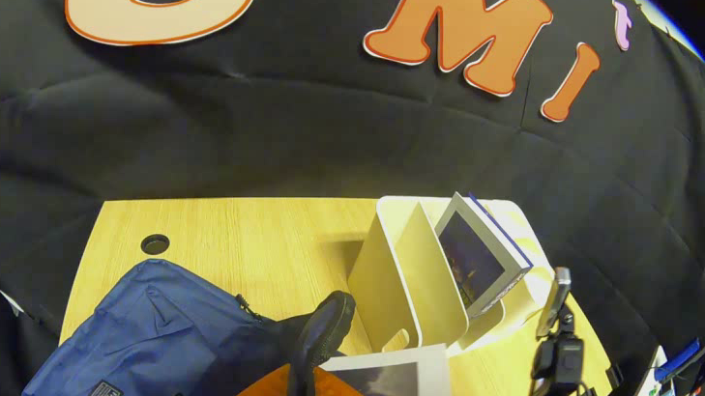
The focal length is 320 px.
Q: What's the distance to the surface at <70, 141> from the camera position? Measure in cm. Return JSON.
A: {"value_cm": 36.8}
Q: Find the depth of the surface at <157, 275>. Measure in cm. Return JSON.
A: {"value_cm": 30.3}
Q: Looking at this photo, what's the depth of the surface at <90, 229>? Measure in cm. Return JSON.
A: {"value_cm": 50.7}
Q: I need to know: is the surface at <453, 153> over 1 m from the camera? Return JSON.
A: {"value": false}
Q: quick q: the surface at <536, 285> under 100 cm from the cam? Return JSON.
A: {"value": true}
